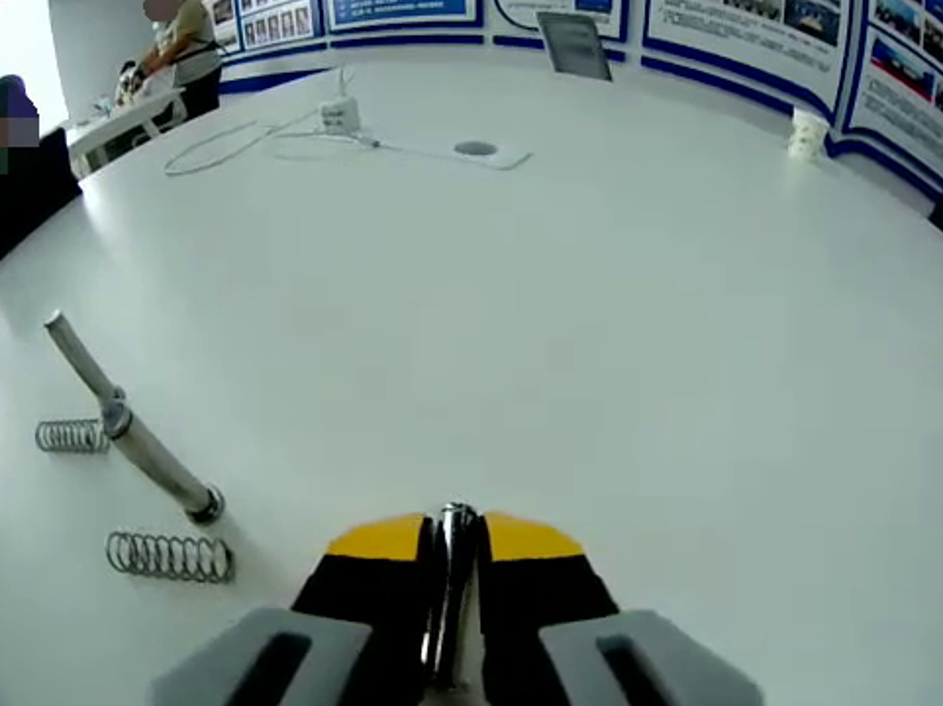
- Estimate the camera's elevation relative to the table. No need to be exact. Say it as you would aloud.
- Thirteen centimetres.
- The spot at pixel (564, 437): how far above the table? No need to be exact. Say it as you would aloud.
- Zero centimetres.
